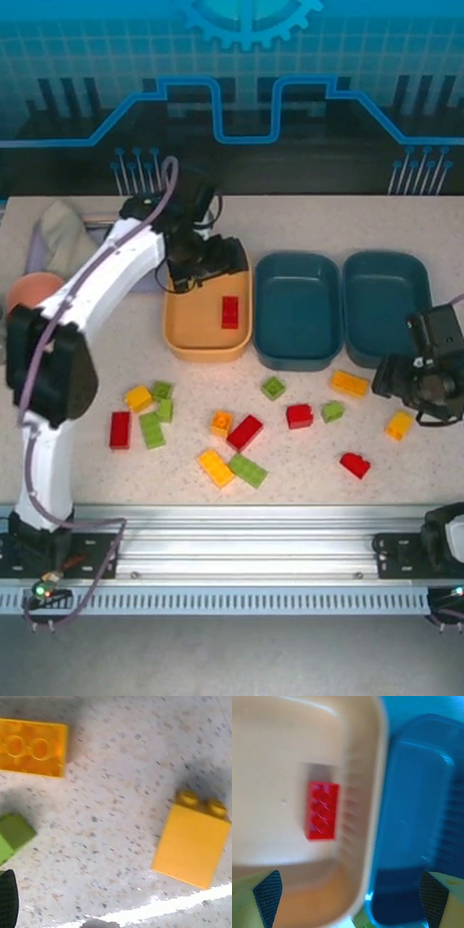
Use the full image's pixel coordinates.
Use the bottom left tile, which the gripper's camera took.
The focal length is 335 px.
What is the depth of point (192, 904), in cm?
20.7
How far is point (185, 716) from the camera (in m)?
0.20
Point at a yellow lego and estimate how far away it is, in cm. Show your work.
Pixel: (190, 841)
Opposite edges: (164, 828), (222, 849)
Size in pixels = √((222 - 164)² + (849 - 828)²) = 62 px
Physical size ≈ 3.1 cm
Distance = focal length · physical size / size in pixels = 335 · 3.1 / 62 = 16.8 cm
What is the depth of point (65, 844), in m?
0.22
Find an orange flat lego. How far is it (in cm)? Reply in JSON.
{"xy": [16, 745], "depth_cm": 19.9}
